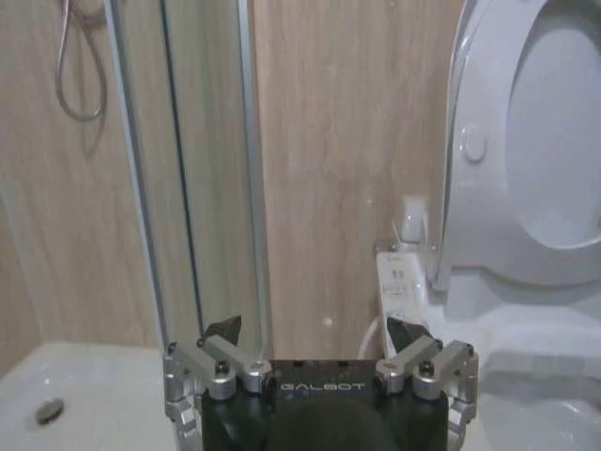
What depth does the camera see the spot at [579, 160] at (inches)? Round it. approx. 21 in
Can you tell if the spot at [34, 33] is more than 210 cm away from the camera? nope
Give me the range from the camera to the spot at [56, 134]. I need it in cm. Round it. approx. 93 cm
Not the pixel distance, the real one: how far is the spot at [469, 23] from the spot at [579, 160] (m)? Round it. approx. 0.27 m
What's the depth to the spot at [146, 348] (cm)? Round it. approx. 108 cm
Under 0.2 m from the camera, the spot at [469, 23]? nope
